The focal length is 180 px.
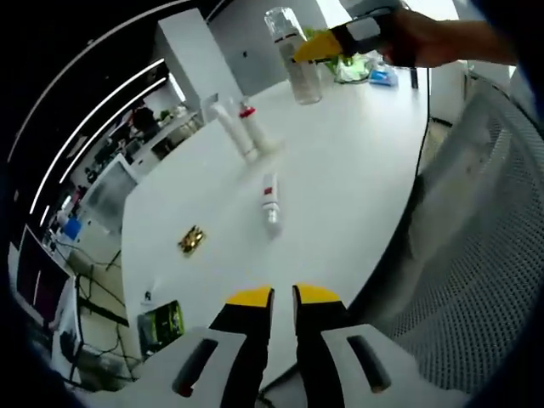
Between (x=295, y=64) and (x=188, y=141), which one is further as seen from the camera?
(x=188, y=141)

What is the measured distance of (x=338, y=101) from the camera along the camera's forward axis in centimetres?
58.0

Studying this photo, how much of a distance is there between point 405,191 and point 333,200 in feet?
0.428

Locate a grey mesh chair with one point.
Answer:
(463, 255)

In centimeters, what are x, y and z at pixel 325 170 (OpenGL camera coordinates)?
(10.2, 6.7, -34.8)

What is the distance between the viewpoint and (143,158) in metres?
1.789

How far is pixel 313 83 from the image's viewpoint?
154 millimetres

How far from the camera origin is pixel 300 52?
124 millimetres

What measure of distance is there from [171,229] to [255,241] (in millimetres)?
265

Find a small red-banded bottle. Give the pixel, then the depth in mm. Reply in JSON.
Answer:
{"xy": [270, 197], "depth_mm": 306}

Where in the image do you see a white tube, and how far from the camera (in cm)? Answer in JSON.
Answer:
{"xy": [228, 128], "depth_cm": 38.4}

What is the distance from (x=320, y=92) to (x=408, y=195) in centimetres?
21.5

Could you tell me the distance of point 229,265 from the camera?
278 millimetres

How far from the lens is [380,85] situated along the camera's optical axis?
1.994 feet

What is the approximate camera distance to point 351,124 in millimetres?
434

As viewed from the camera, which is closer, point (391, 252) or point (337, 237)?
point (391, 252)

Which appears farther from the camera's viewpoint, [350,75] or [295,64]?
[350,75]

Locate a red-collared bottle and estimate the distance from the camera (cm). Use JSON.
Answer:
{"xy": [252, 126], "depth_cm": 41.5}

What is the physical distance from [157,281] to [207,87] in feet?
9.344

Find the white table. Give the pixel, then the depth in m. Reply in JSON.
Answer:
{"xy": [357, 178], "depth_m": 0.304}

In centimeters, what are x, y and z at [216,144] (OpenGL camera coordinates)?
(-24.0, 24.0, -68.2)

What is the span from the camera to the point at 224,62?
2.172m
